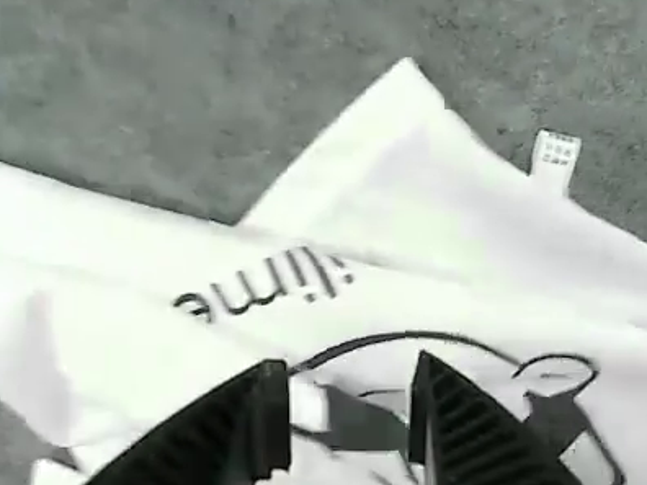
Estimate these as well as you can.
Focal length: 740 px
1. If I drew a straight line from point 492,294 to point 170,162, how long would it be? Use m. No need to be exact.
0.11 metres
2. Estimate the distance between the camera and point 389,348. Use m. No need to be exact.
0.23 metres
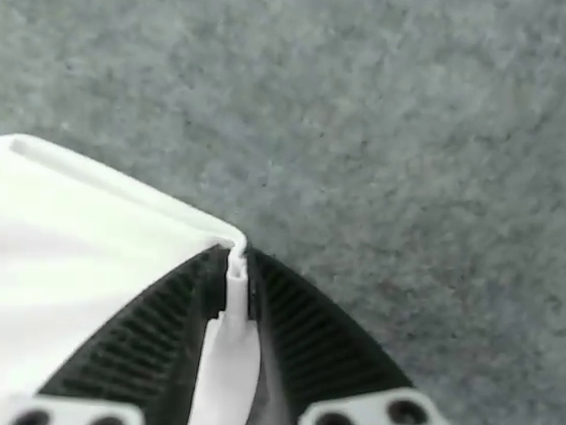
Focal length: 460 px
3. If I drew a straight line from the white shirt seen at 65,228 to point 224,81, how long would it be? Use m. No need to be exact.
0.05 metres
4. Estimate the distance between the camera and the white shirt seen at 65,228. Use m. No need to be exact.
0.11 metres
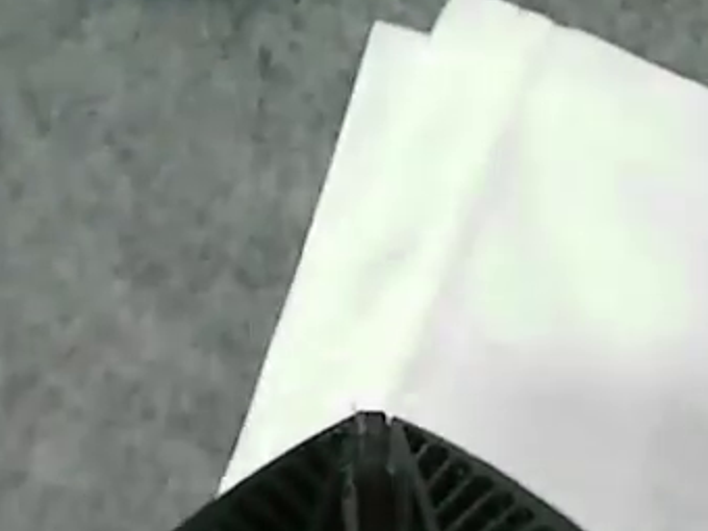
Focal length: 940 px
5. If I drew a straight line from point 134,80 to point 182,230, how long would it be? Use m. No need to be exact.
0.03 metres
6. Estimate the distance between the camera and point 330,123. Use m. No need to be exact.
0.16 metres
